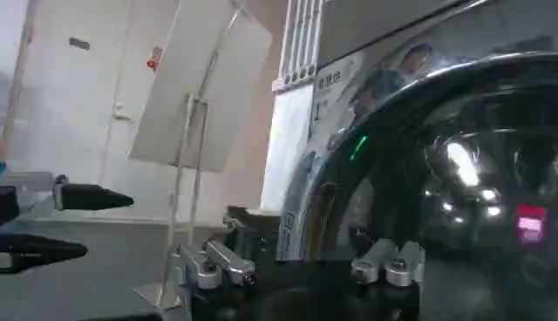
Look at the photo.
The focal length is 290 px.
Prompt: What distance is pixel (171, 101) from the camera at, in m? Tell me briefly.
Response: Close to 1.42 m.

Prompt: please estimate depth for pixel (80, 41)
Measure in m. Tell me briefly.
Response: Maybe 2.82 m.

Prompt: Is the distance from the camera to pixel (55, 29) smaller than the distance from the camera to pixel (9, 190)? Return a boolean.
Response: false

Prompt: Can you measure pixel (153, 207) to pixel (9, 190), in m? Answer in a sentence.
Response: I'd say 3.10 m.

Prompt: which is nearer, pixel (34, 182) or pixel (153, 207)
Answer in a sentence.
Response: That's pixel (34, 182).

